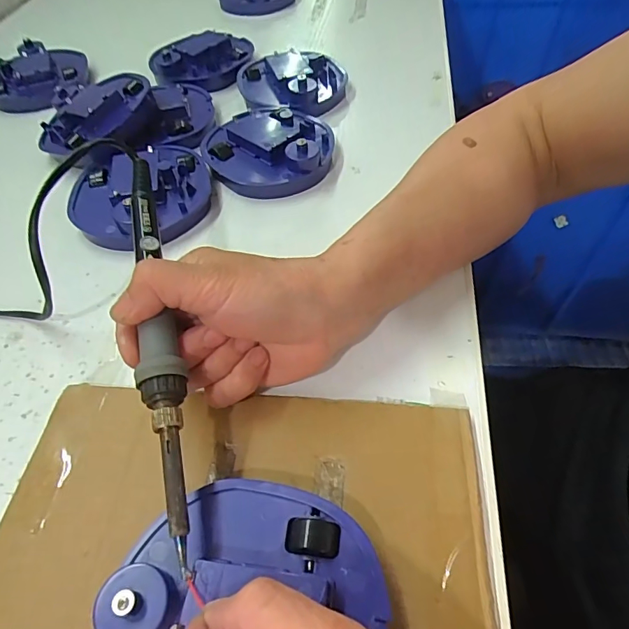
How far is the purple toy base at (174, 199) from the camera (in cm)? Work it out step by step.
Endpoints: (66, 213), (211, 181)
Real span ≈ 11.5 cm
Apparent span = √((211 - 66)² + (213 - 181)²) = 148 px
Focal length ≈ 450 px
Depth = focal length · real span / apparent span = 450 · 11.5 / 148 = 35.0 cm
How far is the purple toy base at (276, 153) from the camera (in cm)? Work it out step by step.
Endpoints: (201, 151), (334, 151)
Real span ≈ 11.4 cm
Apparent span = 334 - 201 = 133 px
Depth = focal length · real span / apparent span = 450 · 11.4 / 133 = 38.6 cm
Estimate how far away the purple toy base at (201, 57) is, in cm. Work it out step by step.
Endpoints: (153, 53), (240, 69)
Real span ≈ 9.4 cm
Apparent span = √((240 - 153)² + (69 - 53)²) = 88 px
Depth = focal length · real span / apparent span = 450 · 9.4 / 88 = 48.1 cm
